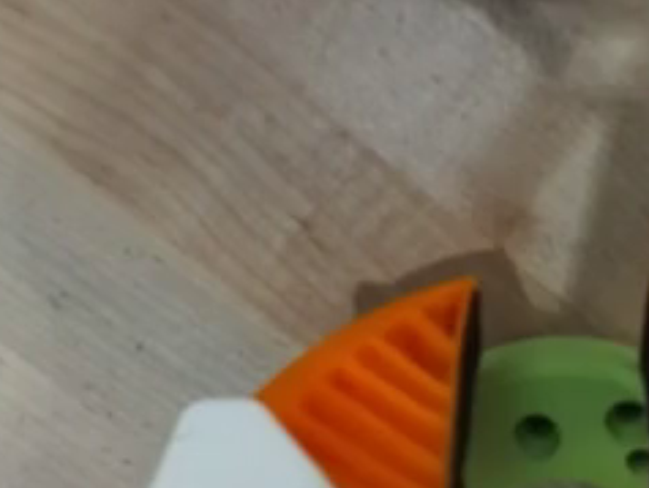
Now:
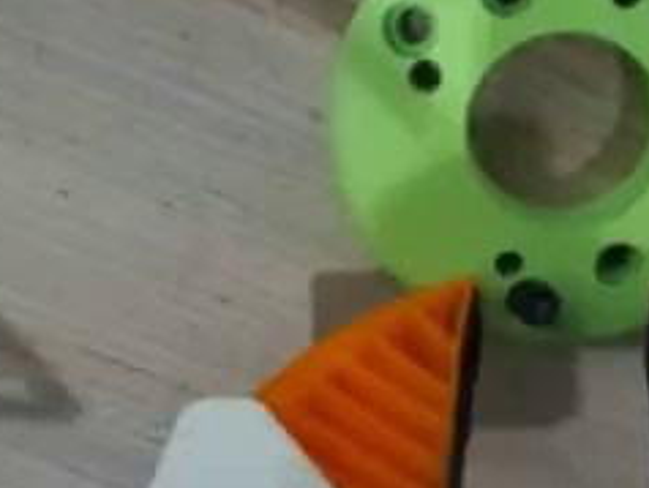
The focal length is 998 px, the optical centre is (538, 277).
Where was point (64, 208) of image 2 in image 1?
[126, 476]
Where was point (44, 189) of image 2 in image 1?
[115, 457]
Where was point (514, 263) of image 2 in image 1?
out of view
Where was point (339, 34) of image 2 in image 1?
hidden
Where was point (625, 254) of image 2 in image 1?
out of view
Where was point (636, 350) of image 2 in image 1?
out of view
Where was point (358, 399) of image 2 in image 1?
on the gripper
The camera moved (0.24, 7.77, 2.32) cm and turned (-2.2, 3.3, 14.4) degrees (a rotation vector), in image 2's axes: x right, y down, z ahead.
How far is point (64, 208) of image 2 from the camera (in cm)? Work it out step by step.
Match in image 1: (126, 476)
Lens distortion: small
Without the rotation = (126, 476) rotated by (2.2, -3.3, -14.4) degrees = (121, 546)
Disparity in y = 546 - 208 = 338 px
Pixels from centre = 546 - 277 = 269 px
Depth = (focal length * move down - pixels from centre * move ahead) / disparity = (998 * 7.77 - 269 * 2.32) / 338 = (7754.46 - 624.08) / 338 = 7130.38 / 338 = 21.1 cm
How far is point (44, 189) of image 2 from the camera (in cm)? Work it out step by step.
Match in image 1: (115, 457)
Lens distortion: small
Without the rotation = (115, 457) rotated by (2.2, -3.3, -14.4) degrees = (105, 530)
Disparity in y = 530 - 189 = 341 px
Pixels from centre = 530 - 277 = 253 px
Depth = (focal length * move down - pixels from centre * move ahead) / disparity = (998 * 7.77 - 253 * 2.32) / 341 = (7754.46 - 586.96) / 341 = 7167.5 / 341 = 21.0 cm
